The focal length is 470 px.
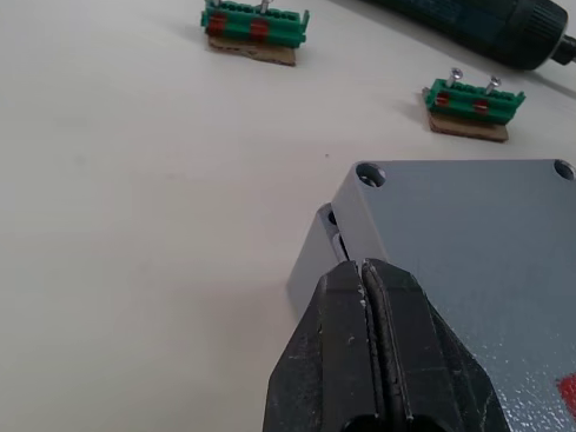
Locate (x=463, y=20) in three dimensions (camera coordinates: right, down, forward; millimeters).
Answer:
(98, -109, 256)

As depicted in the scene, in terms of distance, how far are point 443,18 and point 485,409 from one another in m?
0.251

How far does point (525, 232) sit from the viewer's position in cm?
11.6

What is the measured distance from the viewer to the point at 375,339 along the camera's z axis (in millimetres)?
70

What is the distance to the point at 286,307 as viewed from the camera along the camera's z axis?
0.491 feet

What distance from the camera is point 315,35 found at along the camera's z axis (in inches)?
9.53

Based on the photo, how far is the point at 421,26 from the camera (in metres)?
0.274

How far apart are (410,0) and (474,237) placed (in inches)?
7.64

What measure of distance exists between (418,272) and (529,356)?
0.099 feet

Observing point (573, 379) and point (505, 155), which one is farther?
point (505, 155)

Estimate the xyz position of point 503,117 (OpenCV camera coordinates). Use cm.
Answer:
(10.8, -4.9, 22.7)

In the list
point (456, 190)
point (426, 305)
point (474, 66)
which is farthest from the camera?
point (474, 66)

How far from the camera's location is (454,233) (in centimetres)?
11.0

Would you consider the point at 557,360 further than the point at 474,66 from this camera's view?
No

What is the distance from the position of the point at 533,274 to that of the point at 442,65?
0.179 metres

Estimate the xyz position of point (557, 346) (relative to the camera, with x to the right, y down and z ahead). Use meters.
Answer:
(0.061, 0.030, 0.099)

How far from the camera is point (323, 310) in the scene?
0.249 ft

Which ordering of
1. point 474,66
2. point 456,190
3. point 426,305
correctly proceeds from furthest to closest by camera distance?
1. point 474,66
2. point 456,190
3. point 426,305

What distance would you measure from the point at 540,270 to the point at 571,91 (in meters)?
0.223

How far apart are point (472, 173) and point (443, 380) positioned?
0.078 meters

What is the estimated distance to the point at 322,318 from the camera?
0.240 ft

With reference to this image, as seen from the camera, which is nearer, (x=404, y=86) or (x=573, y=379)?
(x=573, y=379)

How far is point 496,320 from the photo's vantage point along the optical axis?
0.326 ft
